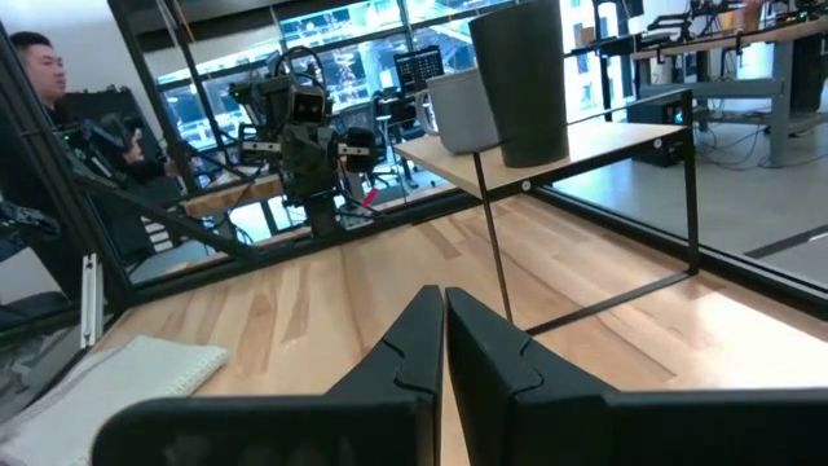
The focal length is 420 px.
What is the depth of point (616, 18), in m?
4.108
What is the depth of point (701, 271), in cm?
41.6
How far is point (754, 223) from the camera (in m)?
2.142
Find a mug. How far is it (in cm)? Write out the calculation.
Location: (467, 133)
Edges: (443, 75), (465, 152)
Span in pixels = √((465 − 443)² + (152 − 75)²) = 80 px
Real span ≈ 8.8 cm
Distance = focal length × real span ÷ span in pixels = 420 × 8.8 ÷ 80 = 46.2 cm
